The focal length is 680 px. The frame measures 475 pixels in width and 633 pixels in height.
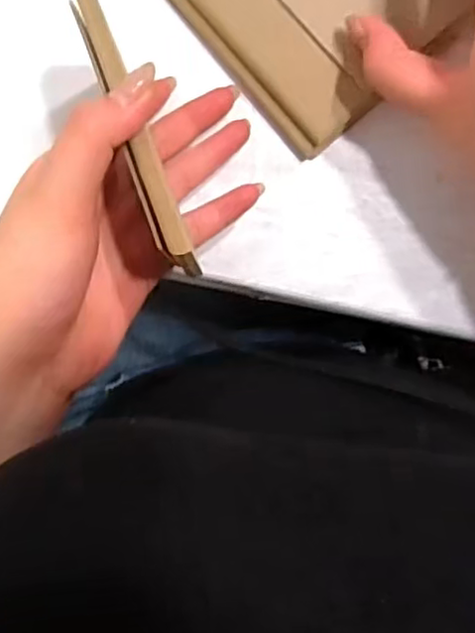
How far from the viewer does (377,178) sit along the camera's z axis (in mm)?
362

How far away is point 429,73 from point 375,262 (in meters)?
0.10

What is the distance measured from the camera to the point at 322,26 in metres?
0.33

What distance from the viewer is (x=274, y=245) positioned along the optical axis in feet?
1.20

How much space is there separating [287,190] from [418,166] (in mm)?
66

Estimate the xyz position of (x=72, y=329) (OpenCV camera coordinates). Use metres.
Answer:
(-0.069, 0.005, 0.278)

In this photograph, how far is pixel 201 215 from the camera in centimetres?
33.2

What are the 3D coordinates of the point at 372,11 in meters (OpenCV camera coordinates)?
(0.064, -0.148, 0.328)

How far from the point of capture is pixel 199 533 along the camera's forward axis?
0.722 ft

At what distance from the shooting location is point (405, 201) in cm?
36.4

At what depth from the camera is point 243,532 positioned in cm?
22.1

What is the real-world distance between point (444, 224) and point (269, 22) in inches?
5.37

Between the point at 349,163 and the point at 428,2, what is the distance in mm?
84

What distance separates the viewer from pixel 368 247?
1.198 ft

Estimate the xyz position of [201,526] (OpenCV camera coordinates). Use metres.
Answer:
(-0.012, 0.064, 0.222)

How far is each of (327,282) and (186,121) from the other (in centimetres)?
11.3

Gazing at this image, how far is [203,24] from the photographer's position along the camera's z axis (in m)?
0.33
